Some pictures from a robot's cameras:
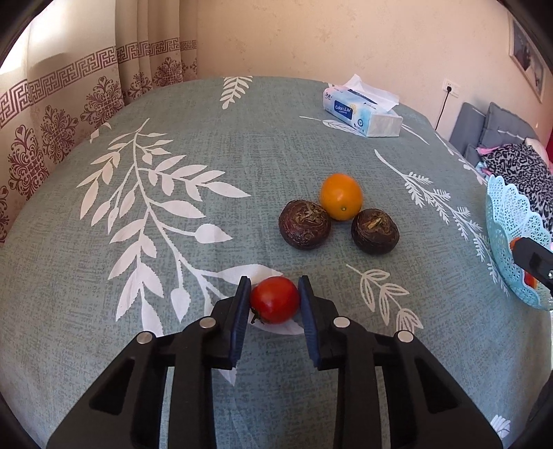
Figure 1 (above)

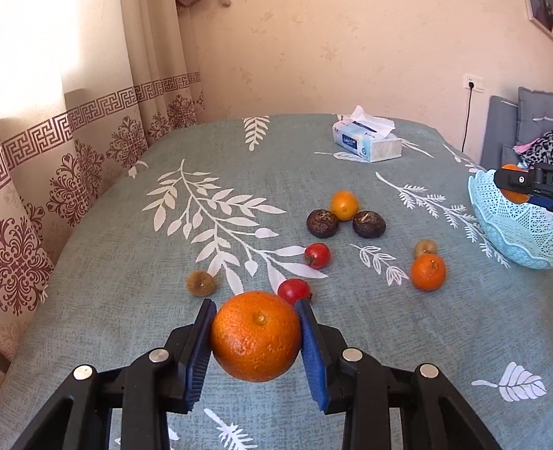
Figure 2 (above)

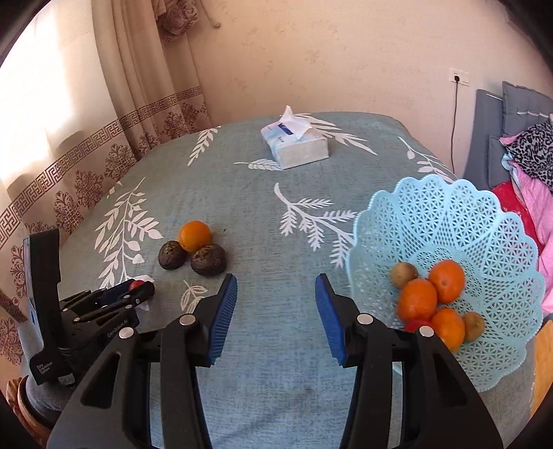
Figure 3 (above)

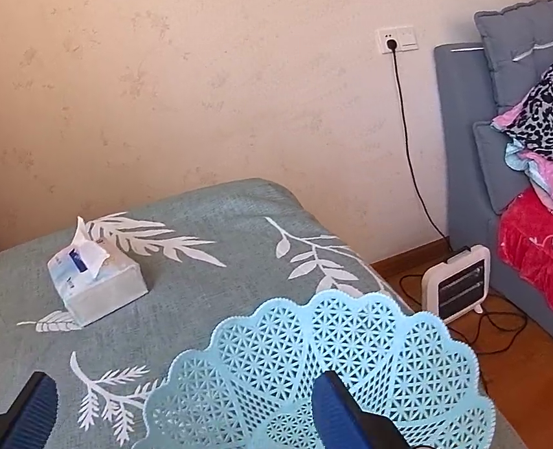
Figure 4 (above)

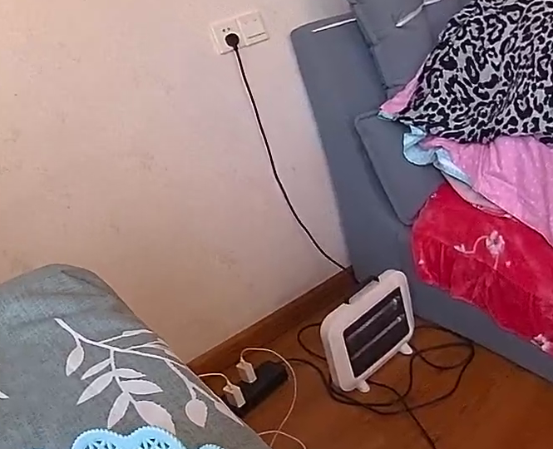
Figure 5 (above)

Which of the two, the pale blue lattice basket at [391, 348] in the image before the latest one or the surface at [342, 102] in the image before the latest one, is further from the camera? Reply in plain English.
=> Looks like the surface at [342, 102] in the image before the latest one.
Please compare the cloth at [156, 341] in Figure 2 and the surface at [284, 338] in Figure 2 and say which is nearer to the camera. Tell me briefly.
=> The nearer one is the surface at [284, 338] in Figure 2.
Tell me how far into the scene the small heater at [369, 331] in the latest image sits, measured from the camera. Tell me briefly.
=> Around 1313 mm.
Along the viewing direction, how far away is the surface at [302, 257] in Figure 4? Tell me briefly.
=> Looks like 450 mm.
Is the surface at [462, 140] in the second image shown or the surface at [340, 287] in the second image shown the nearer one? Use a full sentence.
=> The surface at [340, 287] in the second image shown is in front.
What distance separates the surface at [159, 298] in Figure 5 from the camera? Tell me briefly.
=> Maybe 1359 mm.
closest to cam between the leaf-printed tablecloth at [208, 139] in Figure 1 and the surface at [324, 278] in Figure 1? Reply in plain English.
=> The surface at [324, 278] in Figure 1, by the look of it.
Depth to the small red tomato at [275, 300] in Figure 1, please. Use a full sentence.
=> The camera is 106 mm from the small red tomato at [275, 300] in Figure 1.
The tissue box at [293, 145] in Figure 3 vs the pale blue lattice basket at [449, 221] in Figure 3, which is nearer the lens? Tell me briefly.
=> That would be the pale blue lattice basket.
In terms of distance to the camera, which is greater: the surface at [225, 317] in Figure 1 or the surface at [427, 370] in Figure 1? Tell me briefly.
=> It would be the surface at [225, 317] in Figure 1.
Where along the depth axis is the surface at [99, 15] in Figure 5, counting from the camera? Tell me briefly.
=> Maybe 1153 mm.
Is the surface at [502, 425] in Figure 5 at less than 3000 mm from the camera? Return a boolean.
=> True
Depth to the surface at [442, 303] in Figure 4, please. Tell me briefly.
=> Its depth is about 1215 mm.
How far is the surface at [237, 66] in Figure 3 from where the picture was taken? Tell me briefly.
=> That's 874 mm.
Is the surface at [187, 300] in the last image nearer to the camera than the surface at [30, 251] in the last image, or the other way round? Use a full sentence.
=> It looks like the surface at [30, 251] in the last image is nearer.
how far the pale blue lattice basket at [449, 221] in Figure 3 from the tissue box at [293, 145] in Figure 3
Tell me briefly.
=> roughly 257 mm
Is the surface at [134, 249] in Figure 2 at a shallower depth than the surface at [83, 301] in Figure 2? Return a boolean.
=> False
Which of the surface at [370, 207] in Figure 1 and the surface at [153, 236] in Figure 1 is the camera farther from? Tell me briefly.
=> It would be the surface at [370, 207] in Figure 1.
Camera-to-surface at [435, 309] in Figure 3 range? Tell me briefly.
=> Somewhere near 122 mm.
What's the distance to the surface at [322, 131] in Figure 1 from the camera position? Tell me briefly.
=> Somewhere near 276 mm.
